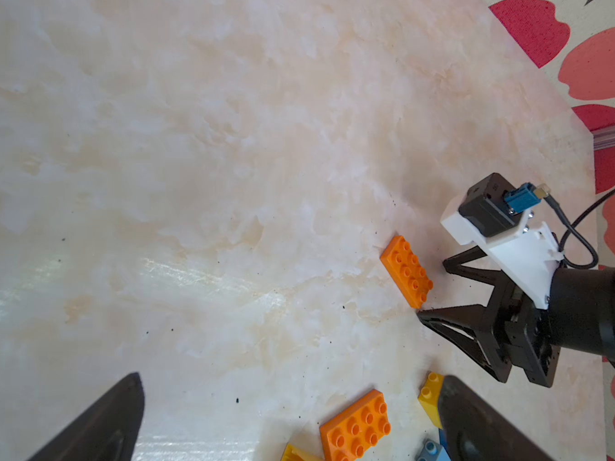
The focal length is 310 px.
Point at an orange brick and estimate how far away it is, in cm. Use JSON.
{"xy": [358, 427], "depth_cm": 24.1}
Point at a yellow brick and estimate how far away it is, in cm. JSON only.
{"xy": [428, 398], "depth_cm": 29.4}
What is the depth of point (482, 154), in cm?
41.7
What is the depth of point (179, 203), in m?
0.20
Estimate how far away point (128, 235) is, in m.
0.18
